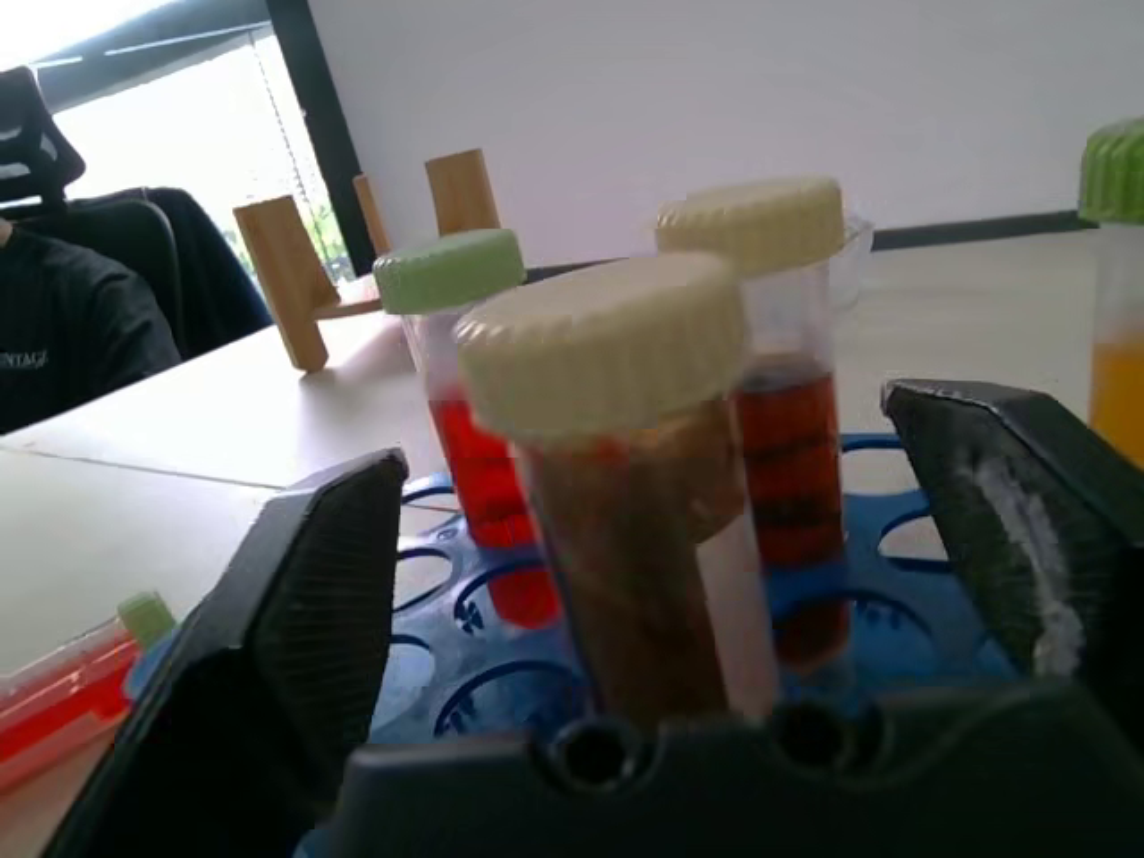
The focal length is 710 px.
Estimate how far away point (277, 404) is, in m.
0.52
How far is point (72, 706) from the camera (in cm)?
21.6
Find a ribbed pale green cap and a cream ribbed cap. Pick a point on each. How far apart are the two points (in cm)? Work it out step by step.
Ribbed pale green cap: pixel (458, 269), depth ~ 15.4 cm
Cream ribbed cap: pixel (597, 349), depth ~ 7.2 cm
Difference across the image ~ 3.7 cm
Depth difference = 15.4 - 7.2 = 8.2 cm
Total distance = sqrt(difference across the image**2 + depth difference**2) = sqrt(3.7**2 + 8.2**2) = 9.0 cm
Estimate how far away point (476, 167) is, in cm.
56.5
